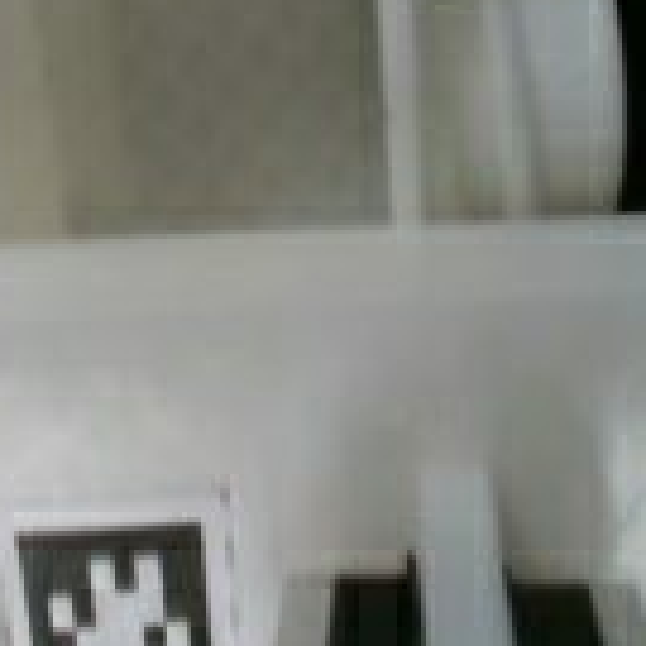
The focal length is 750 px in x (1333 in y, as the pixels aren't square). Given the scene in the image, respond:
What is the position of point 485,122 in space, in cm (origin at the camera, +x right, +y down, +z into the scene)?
(2.0, -1.4, 8.9)

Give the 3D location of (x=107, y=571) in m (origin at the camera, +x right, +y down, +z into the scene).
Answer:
(-0.021, 0.013, 0.077)

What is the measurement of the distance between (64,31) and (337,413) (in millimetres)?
81

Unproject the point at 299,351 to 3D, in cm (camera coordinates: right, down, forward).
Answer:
(-0.2, 0.1, 7.0)

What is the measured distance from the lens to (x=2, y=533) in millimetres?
76

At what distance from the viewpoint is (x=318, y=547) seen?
0.075m

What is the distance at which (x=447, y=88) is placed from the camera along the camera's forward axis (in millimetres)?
90

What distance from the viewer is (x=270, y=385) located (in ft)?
0.233

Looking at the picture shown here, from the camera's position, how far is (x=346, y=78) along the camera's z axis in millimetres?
129

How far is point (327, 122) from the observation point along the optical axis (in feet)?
0.432

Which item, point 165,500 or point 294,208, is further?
point 294,208

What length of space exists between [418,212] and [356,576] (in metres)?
0.025

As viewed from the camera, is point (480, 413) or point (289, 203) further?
point (289, 203)

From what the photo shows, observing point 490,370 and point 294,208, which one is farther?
point 294,208

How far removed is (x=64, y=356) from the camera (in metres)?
0.071

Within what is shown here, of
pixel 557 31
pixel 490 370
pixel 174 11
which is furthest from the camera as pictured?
pixel 174 11

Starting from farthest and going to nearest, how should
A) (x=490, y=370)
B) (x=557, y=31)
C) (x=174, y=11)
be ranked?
(x=174, y=11) > (x=557, y=31) > (x=490, y=370)

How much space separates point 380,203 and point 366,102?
0.035 feet

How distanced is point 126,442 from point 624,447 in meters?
0.047

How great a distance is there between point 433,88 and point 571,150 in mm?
18

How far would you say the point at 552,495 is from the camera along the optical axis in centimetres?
7.2

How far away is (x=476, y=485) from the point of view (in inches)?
2.80
